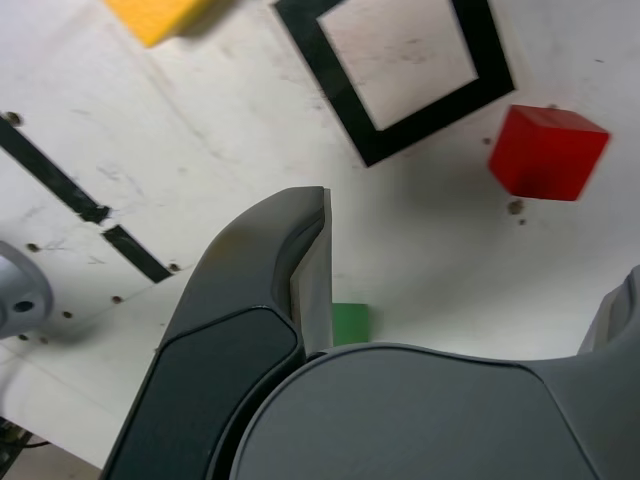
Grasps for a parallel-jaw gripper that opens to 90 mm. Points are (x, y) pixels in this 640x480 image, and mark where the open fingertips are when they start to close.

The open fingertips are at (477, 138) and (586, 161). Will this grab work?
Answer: Yes

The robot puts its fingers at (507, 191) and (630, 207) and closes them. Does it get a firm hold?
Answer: No

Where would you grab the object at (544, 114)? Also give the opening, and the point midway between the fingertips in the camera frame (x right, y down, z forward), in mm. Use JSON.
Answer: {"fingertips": [[508, 203], [560, 76]], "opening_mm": 78, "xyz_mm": [127, -56, 230]}

